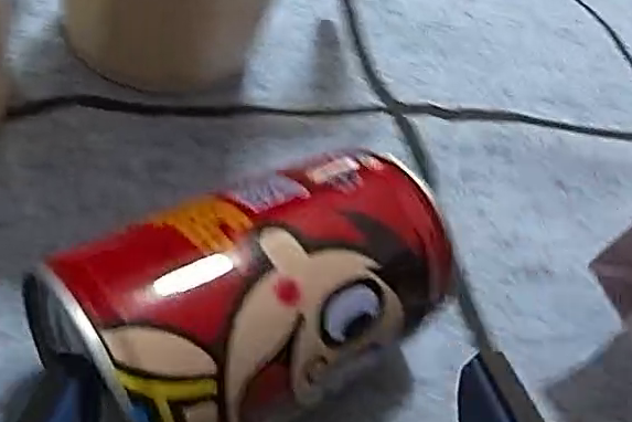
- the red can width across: 2 inches.
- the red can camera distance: 5 inches.
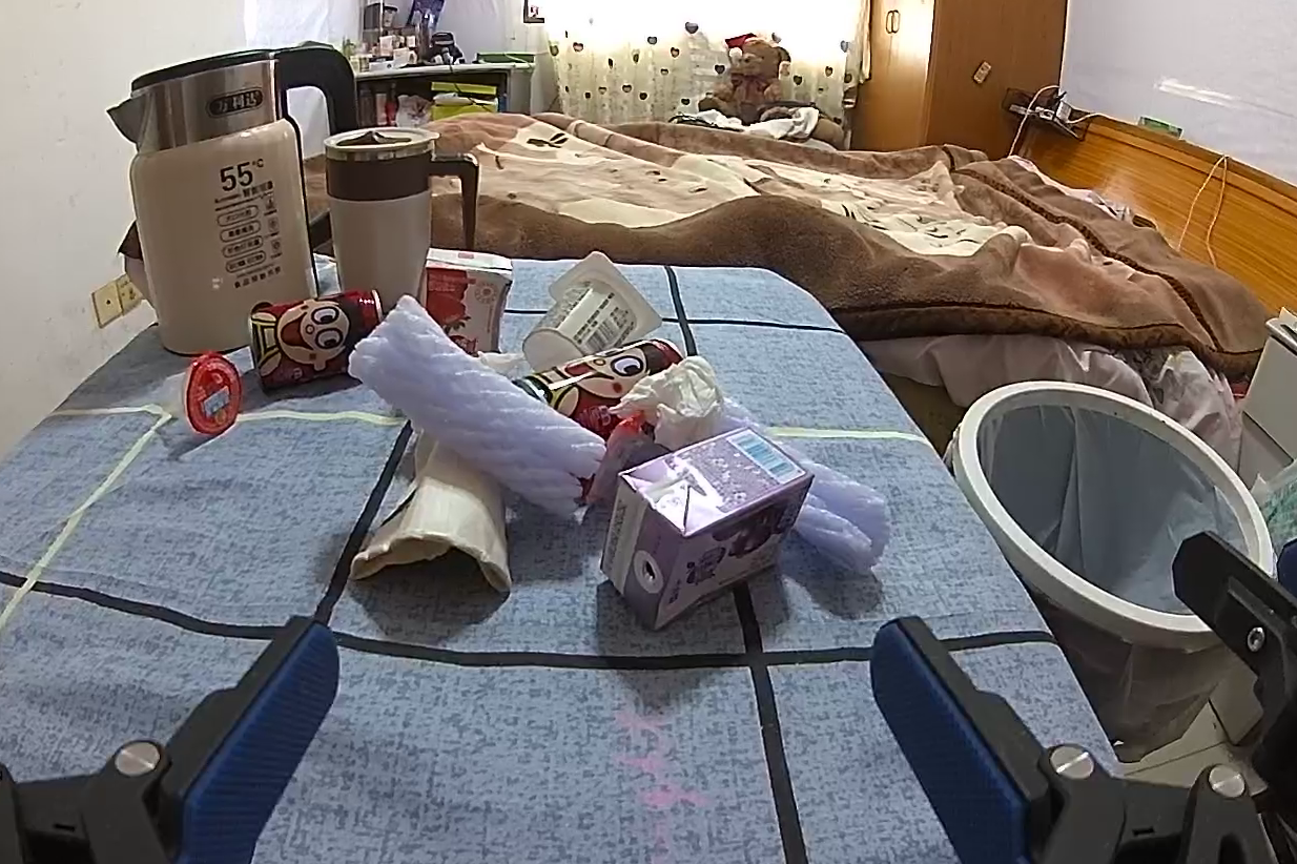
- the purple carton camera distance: 8 inches.
